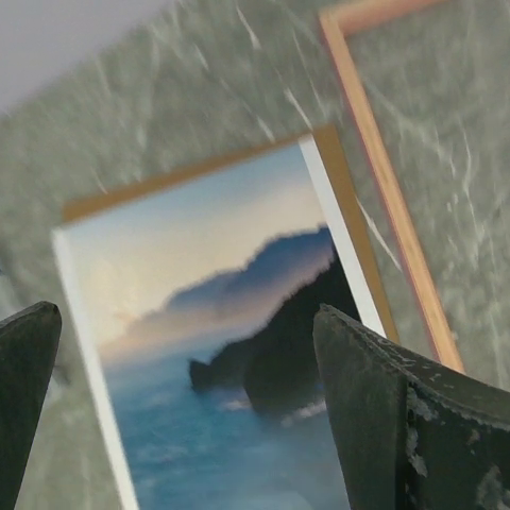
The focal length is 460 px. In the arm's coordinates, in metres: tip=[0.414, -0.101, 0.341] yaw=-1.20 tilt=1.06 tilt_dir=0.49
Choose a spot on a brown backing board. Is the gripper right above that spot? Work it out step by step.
Brown backing board: pixel (200, 170)
Spot straight below the gripper: (260, 327)
Error right in the picture ≈ -0.060 m
Error up in the picture ≈ 0.162 m
Picture right, in the arm's axes = (cos(yaw), sin(yaw)) = (cos(-1.20), sin(-1.20)) = (0.362, -0.932)
Picture up, in the arm's axes = (-sin(yaw), cos(yaw)) = (0.932, 0.362)
Move = error right * picture right + error up * picture up = -0.060 * (0.362, -0.932) + 0.162 * (0.932, 0.362) = (0.129, 0.115) m
New position = tip + move = (0.414, -0.101) + (0.129, 0.115) = (0.543, 0.014) m
Length of the move = sqrt(0.129^2 + 0.115^2) = 0.173 m
Lined up (within 0.02 m)? 0.173 >= 0.02, so no
